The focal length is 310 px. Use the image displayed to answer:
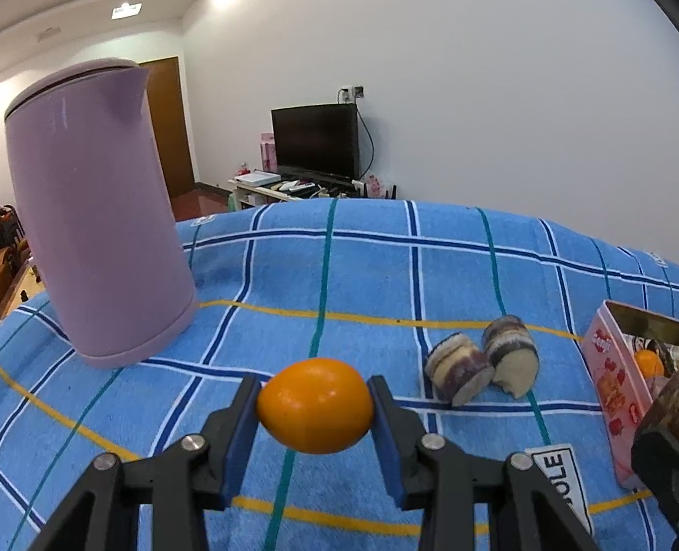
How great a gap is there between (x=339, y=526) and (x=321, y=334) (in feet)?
0.457

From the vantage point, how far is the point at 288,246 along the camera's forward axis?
282 mm

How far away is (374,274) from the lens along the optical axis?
264 mm

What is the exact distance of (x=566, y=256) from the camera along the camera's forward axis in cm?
25.9

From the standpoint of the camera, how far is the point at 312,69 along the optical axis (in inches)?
66.80

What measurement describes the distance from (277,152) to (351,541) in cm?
225.0

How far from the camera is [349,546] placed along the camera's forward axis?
0.098m

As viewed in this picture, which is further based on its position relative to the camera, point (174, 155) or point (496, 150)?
point (174, 155)

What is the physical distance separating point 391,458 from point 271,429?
0.137 feet

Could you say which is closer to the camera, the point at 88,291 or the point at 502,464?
the point at 502,464

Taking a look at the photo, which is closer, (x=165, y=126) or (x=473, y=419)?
(x=473, y=419)

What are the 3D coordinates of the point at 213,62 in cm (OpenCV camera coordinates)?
(-127.9, -237.9, 252.5)

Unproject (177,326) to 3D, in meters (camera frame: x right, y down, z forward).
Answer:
(-0.134, 0.040, 0.224)

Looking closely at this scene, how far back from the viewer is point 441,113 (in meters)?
1.260

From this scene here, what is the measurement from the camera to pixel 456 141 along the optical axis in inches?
50.04

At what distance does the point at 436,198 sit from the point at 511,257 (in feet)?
4.285

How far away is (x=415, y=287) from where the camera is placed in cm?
25.7
